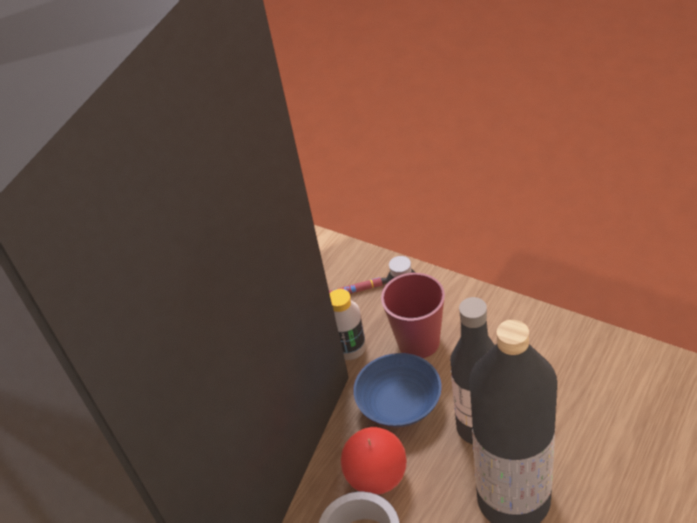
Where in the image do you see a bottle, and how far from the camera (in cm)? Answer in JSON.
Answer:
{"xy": [348, 324], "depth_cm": 117.6}

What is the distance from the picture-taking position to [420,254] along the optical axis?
245.5 centimetres

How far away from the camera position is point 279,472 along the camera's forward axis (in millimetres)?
1030

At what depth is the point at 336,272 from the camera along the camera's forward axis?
1350 millimetres

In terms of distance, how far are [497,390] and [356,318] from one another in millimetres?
360

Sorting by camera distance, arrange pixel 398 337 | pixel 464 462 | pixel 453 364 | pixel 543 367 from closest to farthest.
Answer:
pixel 543 367 < pixel 453 364 < pixel 464 462 < pixel 398 337

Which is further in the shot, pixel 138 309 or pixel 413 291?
pixel 413 291

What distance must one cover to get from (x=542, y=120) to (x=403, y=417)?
1863mm

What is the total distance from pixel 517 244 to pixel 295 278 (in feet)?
5.08

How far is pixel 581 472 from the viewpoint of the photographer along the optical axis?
105.7 centimetres

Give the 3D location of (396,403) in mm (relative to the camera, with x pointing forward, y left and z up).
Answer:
(1160, -64, -188)

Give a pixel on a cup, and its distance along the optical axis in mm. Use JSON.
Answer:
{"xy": [415, 303], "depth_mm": 1222}

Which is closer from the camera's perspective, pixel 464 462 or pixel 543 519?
pixel 543 519

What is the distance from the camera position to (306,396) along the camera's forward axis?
1.07 meters

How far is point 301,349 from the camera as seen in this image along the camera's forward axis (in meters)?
1.03

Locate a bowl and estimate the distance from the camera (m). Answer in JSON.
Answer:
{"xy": [397, 390], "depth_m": 1.175}

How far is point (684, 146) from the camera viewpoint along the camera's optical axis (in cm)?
261.8

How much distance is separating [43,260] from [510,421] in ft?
1.58

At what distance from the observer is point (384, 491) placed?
3.424 ft

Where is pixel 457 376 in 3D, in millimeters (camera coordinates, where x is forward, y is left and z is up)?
(1017, -127, -133)
